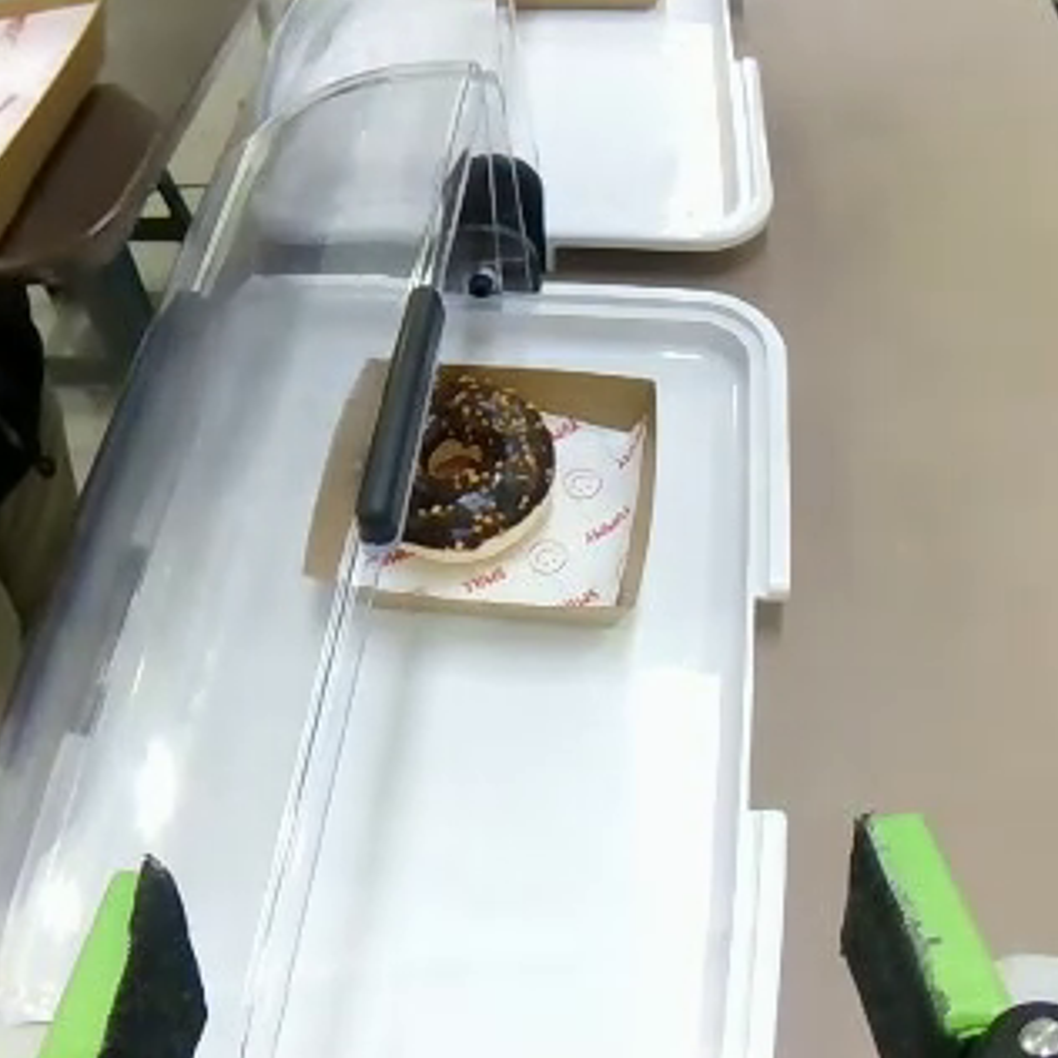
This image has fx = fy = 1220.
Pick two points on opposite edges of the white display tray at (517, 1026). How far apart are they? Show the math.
True size ≈ 30.2 cm
Opposite edges: (15, 737), (747, 785)
Apparent size = √((747 - 15)² + (785 - 737)²) = 734 px
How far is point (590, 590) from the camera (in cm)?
53.0
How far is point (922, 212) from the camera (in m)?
0.666
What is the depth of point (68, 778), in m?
0.493
